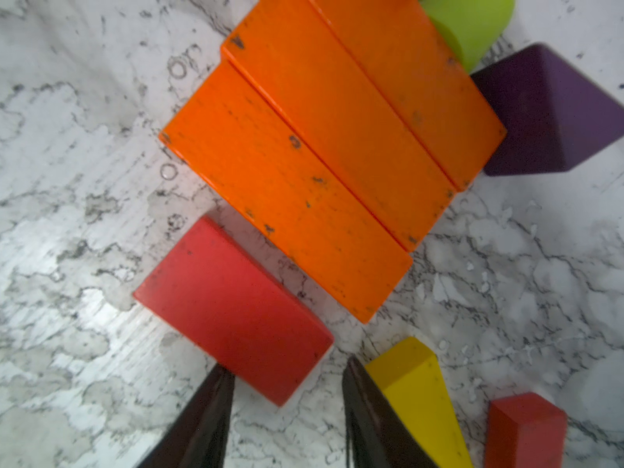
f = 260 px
> Need the farther of the spot at [112, 132] and the spot at [440, 207] from the camera.
spot at [440, 207]
> Please report the distance between the lens and the spot at [81, 384]. In inches, please. No need to be exact.
3
> Okay, the spot at [27, 446] versus the spot at [536, 253]: which one's closer to the camera?
spot at [27, 446]
> What's the 3D distance the spot at [536, 253] to the spot at [81, 384], in inches? No need to be exact.
8
> Depth reading at the spot at [451, 187], in inches? No need to be exact.
4
> Give me the range from the camera to the spot at [158, 409]. In inches, please. No need to be exact.
4
